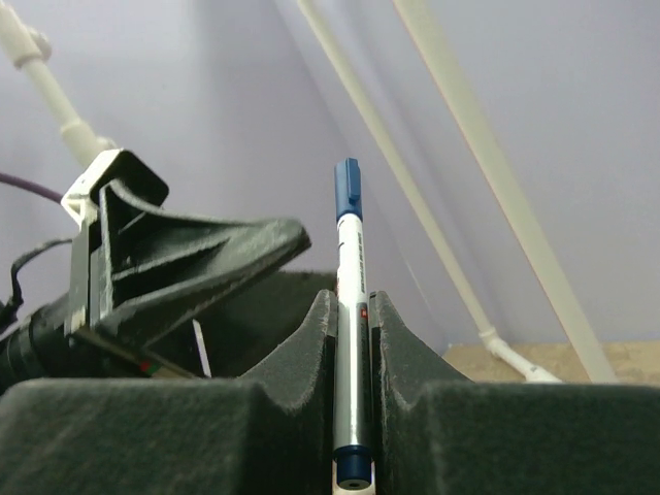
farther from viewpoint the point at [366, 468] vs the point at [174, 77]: the point at [174, 77]
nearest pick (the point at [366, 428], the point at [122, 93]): the point at [366, 428]
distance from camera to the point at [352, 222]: 17 cm
